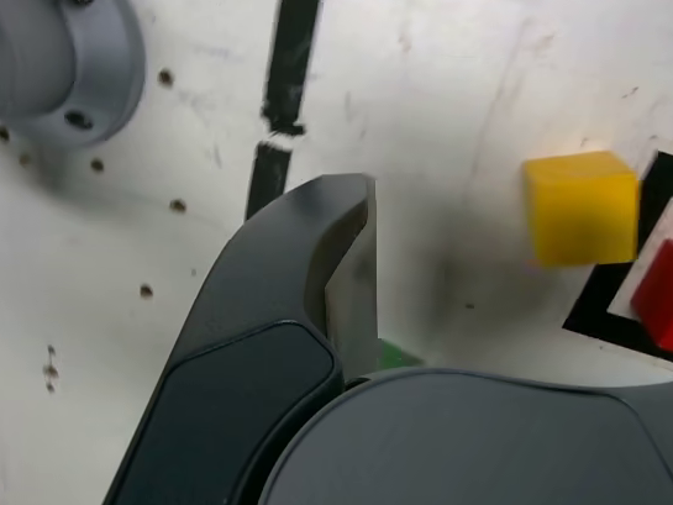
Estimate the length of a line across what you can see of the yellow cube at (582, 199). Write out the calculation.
True span ≈ 5.0 cm
Endpoints: (579, 154), (588, 263)
Apparent span = √((588 − 579)² + (263 − 154)²) = 109 px
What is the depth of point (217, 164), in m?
0.258
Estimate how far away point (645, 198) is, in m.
0.232
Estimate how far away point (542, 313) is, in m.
0.266
